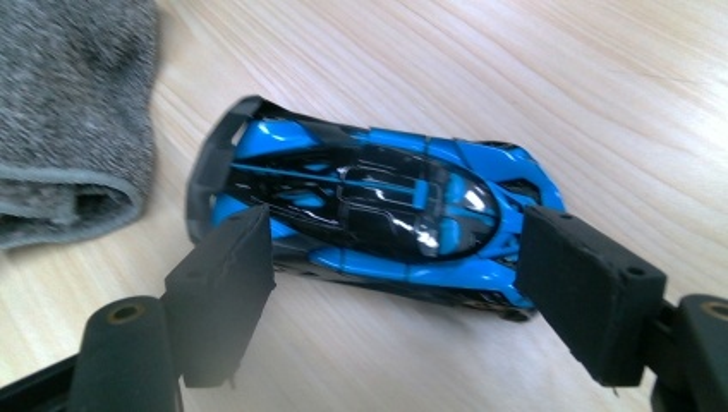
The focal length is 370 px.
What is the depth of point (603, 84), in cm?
18.8
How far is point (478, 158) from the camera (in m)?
0.15
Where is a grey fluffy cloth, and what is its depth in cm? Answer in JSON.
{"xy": [76, 43], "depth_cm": 17.5}
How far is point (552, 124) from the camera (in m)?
0.18
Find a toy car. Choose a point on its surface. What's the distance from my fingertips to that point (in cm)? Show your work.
Where the fingertips would meet: pixel (392, 227), depth: about 11.2 cm
Toy car: pixel (397, 205), depth: about 13.4 cm
Forward = object depth - fingertip depth = 13.4 - 11.2 = 2.2 cm
Right of the fingertips: about 0.3 cm
Down from the fingertips: about -0.7 cm
Distance = sqrt(forward^2 + right^2 + down^2) = sqrt(2.2^2 + 0.3^2 + (-0.7)^2) = 2.3 cm
